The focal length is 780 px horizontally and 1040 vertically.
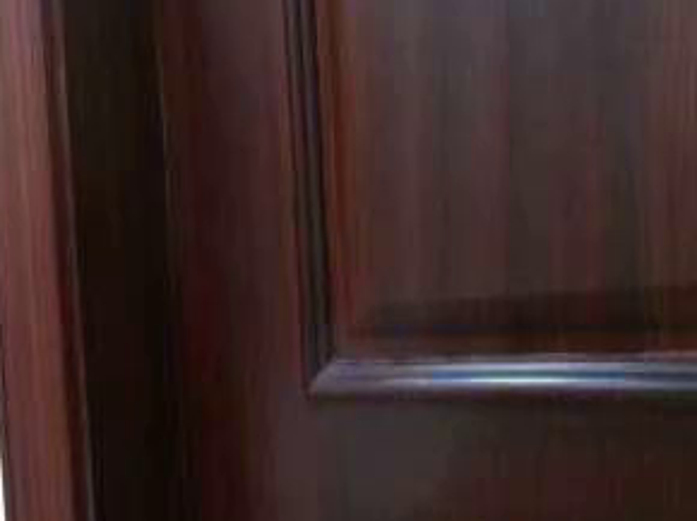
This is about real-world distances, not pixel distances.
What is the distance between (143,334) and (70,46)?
0.558 feet

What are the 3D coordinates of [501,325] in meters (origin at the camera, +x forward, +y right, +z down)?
(0.503, 0.093, 0.030)

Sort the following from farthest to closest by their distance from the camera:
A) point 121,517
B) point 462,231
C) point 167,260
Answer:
1. point 167,260
2. point 121,517
3. point 462,231

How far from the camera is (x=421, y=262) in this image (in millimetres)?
525

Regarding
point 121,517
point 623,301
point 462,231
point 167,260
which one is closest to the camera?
point 623,301

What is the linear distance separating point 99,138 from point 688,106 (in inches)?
15.07

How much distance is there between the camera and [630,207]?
46.6 centimetres

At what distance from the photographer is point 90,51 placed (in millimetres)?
560

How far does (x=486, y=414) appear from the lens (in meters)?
0.507

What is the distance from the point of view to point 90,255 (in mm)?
551

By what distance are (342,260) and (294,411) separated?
0.092 metres

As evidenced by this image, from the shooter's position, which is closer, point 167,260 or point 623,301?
point 623,301

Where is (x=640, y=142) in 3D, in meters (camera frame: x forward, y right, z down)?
(0.462, 0.160, -0.049)

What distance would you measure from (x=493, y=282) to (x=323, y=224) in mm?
125

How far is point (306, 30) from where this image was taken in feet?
1.836

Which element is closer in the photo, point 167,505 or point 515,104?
point 515,104

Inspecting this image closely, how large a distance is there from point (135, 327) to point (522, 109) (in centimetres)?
30.2

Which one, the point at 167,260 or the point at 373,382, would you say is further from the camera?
the point at 167,260

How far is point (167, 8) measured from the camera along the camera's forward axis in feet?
2.013

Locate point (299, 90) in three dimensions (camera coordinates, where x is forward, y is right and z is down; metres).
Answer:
(0.563, -0.037, -0.092)

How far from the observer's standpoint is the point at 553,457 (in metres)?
0.488

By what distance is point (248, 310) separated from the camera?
23.09 inches

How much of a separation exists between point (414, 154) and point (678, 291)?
16.8 centimetres
